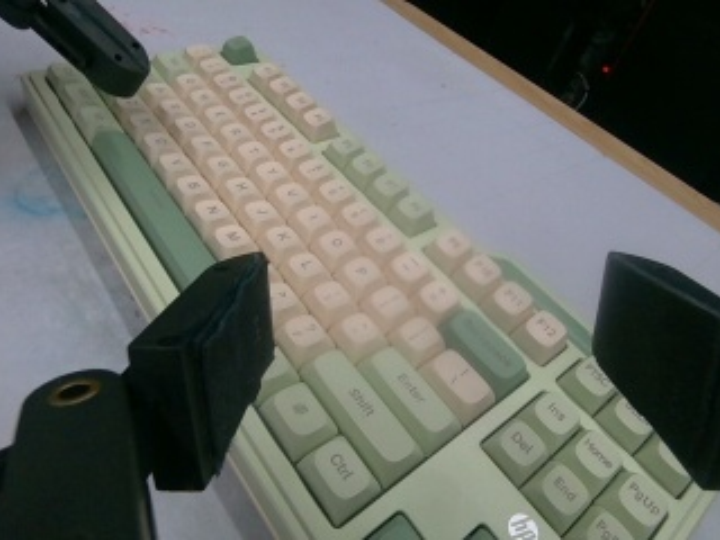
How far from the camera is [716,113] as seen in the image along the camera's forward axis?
55.89 inches

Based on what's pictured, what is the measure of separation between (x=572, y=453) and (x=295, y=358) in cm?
10.3

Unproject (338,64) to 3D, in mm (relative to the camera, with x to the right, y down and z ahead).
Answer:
(-18, -180, 429)

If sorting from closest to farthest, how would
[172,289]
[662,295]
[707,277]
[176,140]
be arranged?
[662,295]
[172,289]
[176,140]
[707,277]

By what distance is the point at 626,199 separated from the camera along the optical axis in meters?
0.367

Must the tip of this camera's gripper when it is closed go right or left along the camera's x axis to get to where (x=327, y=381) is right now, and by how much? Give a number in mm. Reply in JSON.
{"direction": "left", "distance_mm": 28}

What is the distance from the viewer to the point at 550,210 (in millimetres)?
334

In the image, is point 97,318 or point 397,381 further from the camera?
point 97,318

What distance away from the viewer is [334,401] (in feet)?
0.548

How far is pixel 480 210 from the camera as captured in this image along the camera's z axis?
317 millimetres

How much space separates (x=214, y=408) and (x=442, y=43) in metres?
0.556

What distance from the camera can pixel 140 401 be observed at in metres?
0.070

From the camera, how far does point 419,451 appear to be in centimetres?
16.1

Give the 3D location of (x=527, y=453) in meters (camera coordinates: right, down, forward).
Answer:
(0.057, 0.063, 0.163)

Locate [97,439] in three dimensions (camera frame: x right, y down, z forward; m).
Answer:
(-0.030, 0.020, 0.059)

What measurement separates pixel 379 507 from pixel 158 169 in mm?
180

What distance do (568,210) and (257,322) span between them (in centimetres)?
30.1

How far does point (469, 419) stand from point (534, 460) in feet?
0.084

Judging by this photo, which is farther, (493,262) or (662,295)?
(493,262)

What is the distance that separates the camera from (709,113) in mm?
1440

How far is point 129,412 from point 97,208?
0.612 feet

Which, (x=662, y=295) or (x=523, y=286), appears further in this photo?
(x=523, y=286)

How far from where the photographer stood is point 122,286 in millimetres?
218

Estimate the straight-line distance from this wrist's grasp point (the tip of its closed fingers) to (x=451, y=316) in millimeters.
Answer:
92

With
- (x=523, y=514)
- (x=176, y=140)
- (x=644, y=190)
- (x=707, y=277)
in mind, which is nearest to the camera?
(x=523, y=514)

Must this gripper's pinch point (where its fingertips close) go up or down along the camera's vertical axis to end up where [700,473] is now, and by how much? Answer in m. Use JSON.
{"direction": "down", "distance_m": 0.023}

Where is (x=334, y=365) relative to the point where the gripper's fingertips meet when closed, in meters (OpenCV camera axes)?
(-0.026, 0.026, 0.064)
